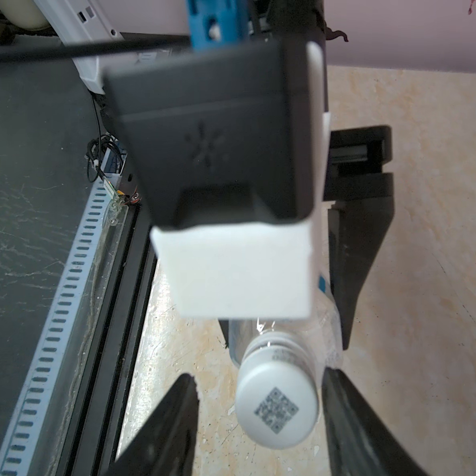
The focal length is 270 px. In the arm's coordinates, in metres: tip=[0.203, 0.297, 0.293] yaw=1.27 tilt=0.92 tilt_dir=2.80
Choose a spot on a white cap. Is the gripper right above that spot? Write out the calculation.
White cap: at (276, 394)
Where the gripper would land: (261, 385)
Gap right in the image ≈ 0.005 m
Gap up in the image ≈ -0.002 m
Image right, in the arm's axes = (cos(yaw), sin(yaw)) = (cos(1.27), sin(1.27)) = (0.296, 0.955)
Image up, in the arm's axes = (-sin(yaw), cos(yaw)) = (-0.955, 0.296)
Move = gap right * image right + gap up * image up = 0.005 * (0.296, 0.955) + (-0.002) * (-0.955, 0.296) = (0.003, 0.004) m
New position = tip + move = (0.203, 0.297) + (0.003, 0.004) = (0.206, 0.301) m
Length of the move = sqrt(0.003^2 + 0.004^2) = 0.005 m
Lined up (within 0.02 m)? 0.005 < 0.02, so yes
